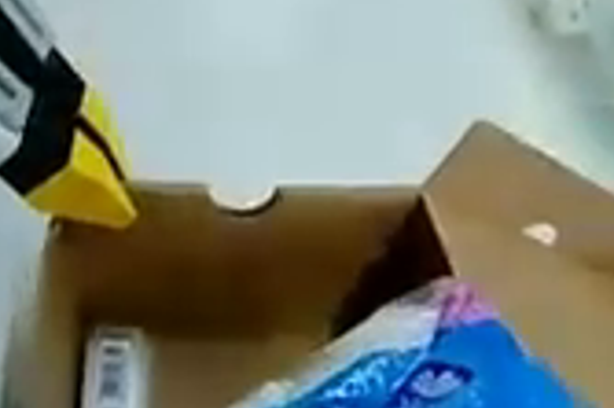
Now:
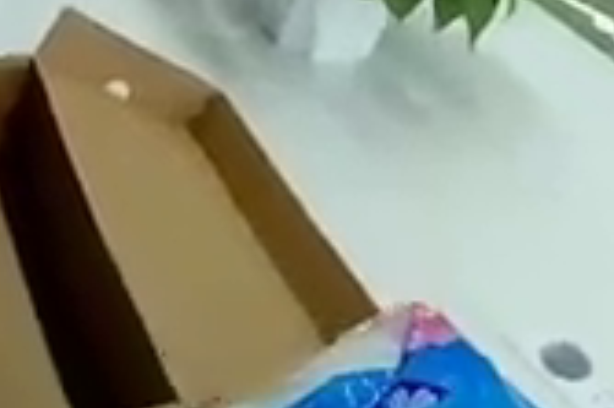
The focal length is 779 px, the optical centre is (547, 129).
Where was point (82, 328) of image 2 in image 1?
out of view
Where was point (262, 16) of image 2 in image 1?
out of view
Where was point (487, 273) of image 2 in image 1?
out of view
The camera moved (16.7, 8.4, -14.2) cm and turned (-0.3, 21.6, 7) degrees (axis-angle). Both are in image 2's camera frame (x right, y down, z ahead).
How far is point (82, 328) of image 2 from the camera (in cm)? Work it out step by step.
Same point in image 1: out of view, so can't triangulate
Estimated depth ~ 34.7 cm
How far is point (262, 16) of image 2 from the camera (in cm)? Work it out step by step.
Same point in image 1: out of view, so can't triangulate
Estimated depth ~ 81.7 cm
